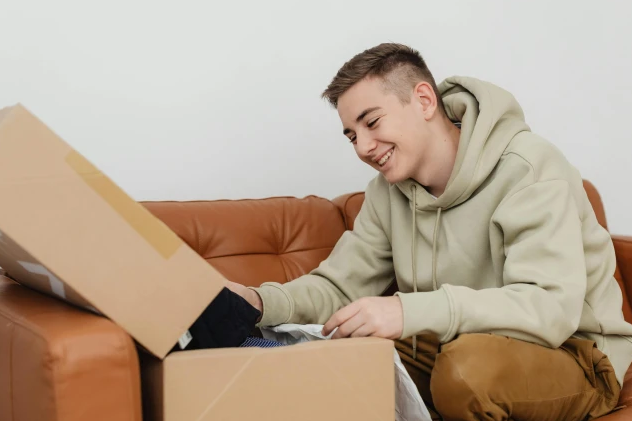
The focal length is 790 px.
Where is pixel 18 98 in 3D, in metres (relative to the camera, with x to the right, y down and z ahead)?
(-0.76, -0.29, 2.02)

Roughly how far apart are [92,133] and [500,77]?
4.43ft

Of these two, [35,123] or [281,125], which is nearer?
[35,123]

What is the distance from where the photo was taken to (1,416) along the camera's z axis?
1243mm

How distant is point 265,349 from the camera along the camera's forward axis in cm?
125

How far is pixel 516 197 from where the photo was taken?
5.20ft

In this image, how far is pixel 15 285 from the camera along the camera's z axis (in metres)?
1.48

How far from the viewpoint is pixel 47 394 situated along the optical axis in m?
1.06

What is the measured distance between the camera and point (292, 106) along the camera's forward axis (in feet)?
7.79

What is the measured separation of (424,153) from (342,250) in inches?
13.1

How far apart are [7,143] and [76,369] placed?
33 cm

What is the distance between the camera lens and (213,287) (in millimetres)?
1229

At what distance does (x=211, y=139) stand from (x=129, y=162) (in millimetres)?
248

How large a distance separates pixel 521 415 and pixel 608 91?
1.76 meters

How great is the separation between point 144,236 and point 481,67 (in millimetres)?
1726

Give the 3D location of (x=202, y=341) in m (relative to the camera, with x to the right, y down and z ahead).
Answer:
(-0.19, 0.22, 1.33)

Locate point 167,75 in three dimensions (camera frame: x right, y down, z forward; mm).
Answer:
(-413, -376, 2197)

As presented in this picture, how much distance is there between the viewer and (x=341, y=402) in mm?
1295

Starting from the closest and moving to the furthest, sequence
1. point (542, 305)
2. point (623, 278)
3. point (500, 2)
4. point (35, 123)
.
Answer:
point (35, 123) → point (542, 305) → point (623, 278) → point (500, 2)

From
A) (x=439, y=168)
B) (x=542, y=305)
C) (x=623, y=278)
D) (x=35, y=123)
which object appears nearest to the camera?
(x=35, y=123)

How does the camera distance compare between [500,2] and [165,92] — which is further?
[500,2]

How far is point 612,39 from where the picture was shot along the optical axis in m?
2.78

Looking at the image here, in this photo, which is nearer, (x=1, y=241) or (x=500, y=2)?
(x=1, y=241)
